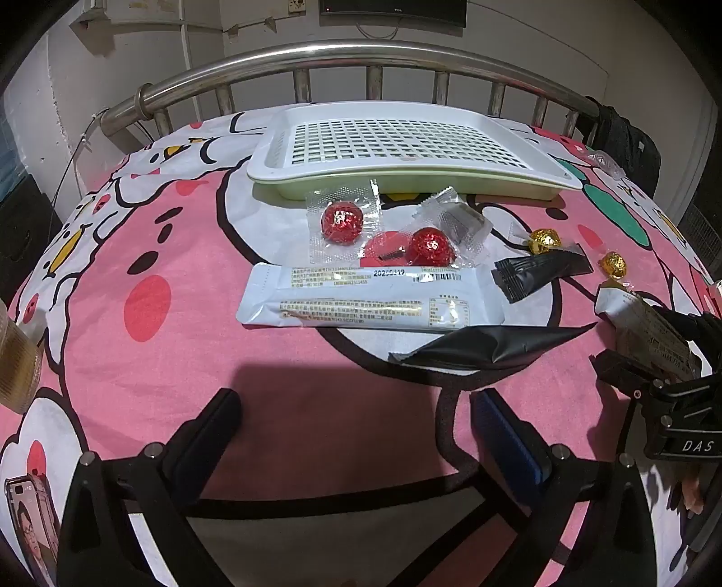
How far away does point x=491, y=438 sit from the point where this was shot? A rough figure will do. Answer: approximately 9 centimeters
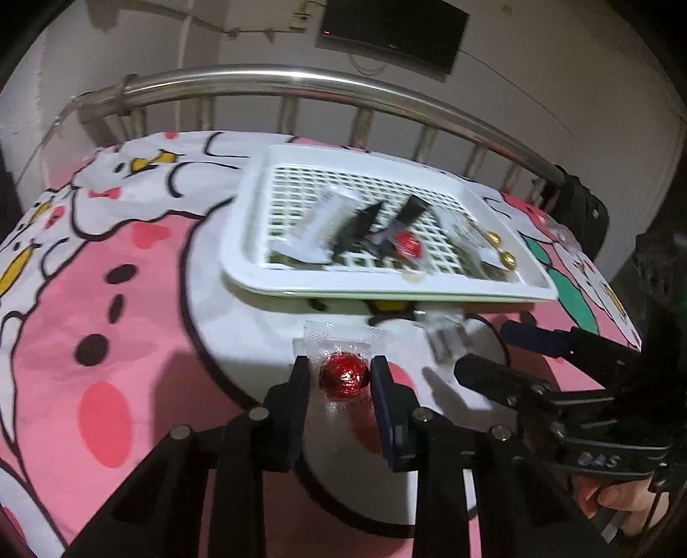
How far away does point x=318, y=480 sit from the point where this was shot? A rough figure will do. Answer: approximately 10 centimeters
